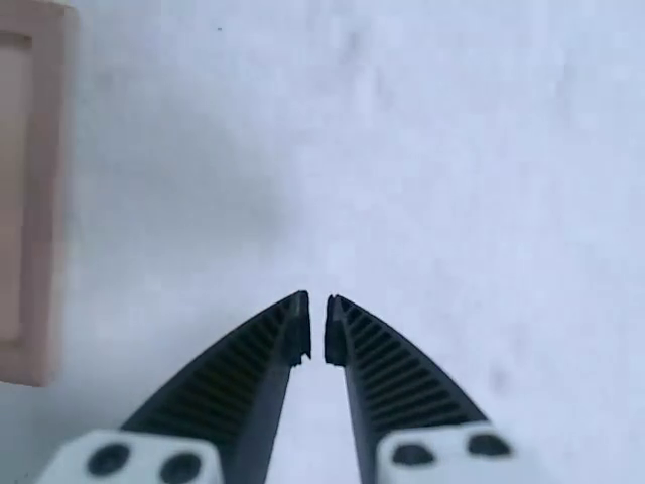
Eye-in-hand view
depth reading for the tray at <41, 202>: 0.147 metres
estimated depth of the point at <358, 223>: 0.152 metres
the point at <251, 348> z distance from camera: 0.105 metres
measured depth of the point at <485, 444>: 0.077 metres
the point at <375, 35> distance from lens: 0.138 metres
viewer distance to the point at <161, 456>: 0.073 metres
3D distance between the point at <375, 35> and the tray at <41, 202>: 0.118 metres
